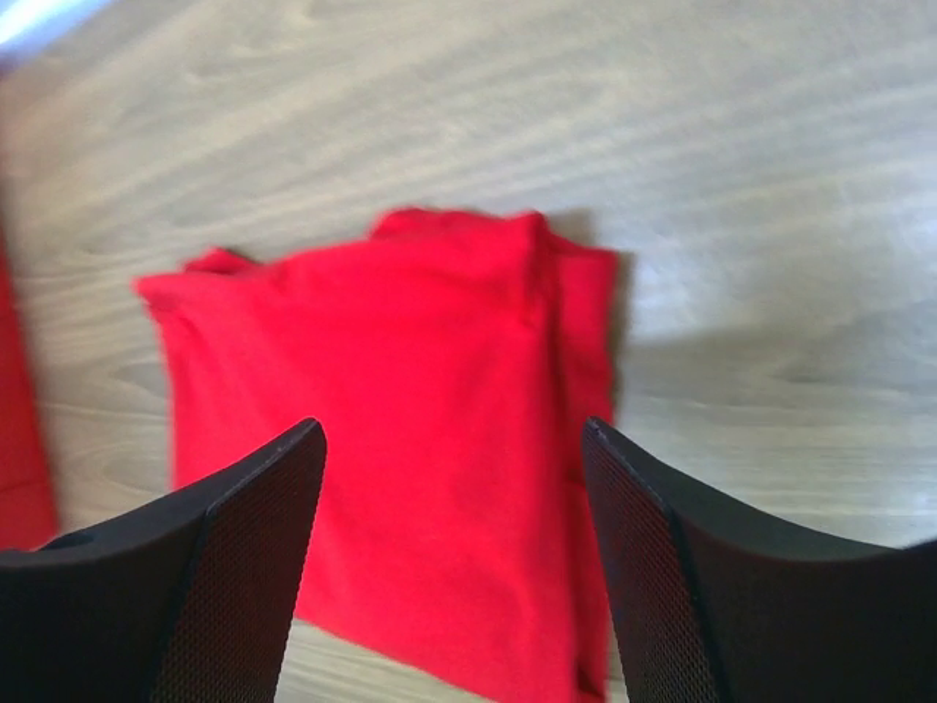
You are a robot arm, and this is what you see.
axial distance tip to the red cloth at column 441, row 343 - 71 millimeters
fingertip-to-red cloth at column 441, row 343 lateral offset - 6 millimeters to the left
